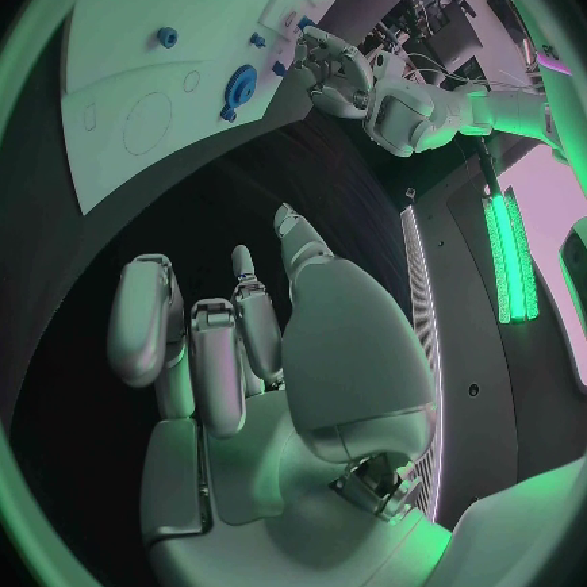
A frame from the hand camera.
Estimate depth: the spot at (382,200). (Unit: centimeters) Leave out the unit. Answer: 214.1
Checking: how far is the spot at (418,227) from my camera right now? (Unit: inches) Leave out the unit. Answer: 81.1
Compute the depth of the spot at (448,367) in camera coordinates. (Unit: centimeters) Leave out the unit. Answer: 107.4
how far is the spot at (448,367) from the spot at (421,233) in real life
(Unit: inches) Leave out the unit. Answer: 58.8
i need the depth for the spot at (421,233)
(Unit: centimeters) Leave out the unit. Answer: 198.3
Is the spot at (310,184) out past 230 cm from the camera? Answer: No
